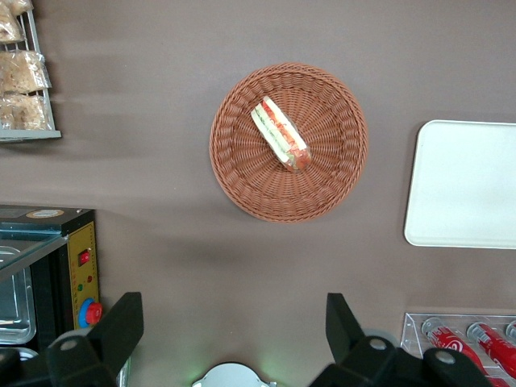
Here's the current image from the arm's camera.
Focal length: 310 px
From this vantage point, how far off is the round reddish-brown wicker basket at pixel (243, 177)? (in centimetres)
63.0 cm
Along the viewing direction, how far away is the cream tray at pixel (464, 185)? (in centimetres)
65.2 cm
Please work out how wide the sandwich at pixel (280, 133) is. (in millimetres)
52 mm
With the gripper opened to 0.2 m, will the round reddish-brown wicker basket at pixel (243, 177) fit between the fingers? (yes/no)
no
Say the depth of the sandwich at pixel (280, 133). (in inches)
20.8 in
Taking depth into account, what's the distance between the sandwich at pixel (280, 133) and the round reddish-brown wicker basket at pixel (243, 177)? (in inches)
5.5 in
